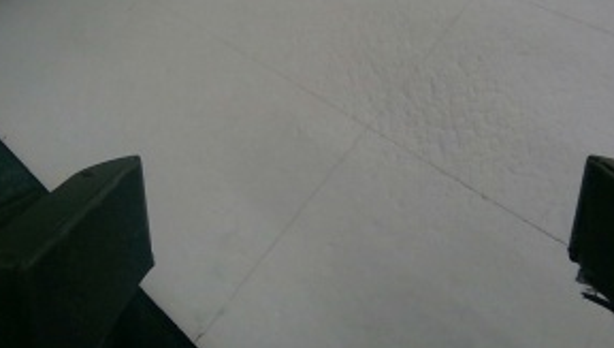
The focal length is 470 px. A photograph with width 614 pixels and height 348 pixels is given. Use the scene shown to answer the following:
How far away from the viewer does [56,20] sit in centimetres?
27.2

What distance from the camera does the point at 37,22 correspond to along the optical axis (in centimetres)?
27.6

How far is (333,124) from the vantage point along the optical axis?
203mm

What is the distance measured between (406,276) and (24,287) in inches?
5.30

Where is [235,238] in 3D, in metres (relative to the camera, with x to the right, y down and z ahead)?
(-0.029, 0.026, 0.192)

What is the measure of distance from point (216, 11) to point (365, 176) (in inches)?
5.01

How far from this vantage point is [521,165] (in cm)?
17.7

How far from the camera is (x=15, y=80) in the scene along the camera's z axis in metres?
0.259

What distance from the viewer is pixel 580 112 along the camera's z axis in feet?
0.590

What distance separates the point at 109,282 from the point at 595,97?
0.612 ft

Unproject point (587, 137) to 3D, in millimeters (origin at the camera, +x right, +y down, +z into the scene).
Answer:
(108, -14, 175)

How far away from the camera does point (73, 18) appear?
10.61 inches

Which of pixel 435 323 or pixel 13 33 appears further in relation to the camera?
pixel 13 33

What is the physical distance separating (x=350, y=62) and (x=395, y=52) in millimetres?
21

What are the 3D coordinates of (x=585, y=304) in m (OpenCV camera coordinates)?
(0.093, 0.043, 0.155)

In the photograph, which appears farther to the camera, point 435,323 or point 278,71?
point 278,71

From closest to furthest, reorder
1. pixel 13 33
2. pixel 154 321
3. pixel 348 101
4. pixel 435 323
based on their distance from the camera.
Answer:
pixel 435 323 < pixel 154 321 < pixel 348 101 < pixel 13 33

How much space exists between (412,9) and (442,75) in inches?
1.62

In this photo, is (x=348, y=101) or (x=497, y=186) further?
(x=348, y=101)

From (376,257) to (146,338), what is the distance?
0.306 ft

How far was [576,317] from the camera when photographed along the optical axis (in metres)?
0.154

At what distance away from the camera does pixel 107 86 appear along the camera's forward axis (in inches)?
9.52

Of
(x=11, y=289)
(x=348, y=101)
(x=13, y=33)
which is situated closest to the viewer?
(x=11, y=289)
